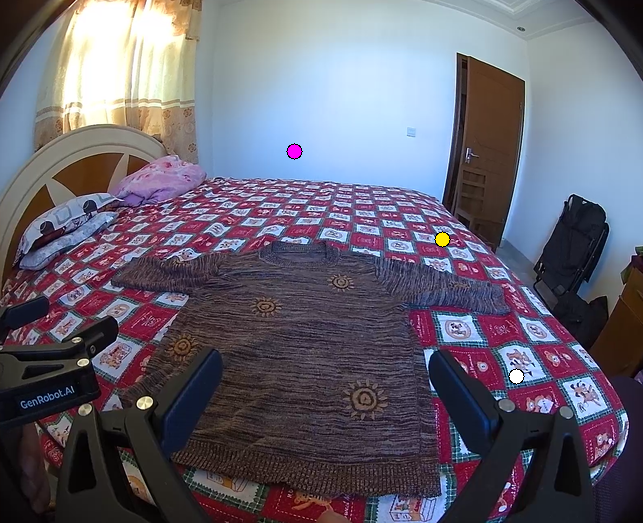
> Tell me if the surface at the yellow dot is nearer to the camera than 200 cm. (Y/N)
Y
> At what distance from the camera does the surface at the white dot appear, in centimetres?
25.5 cm
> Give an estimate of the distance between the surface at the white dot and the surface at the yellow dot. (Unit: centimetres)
55.7 cm
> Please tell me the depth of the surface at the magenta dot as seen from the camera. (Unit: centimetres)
229.8 cm
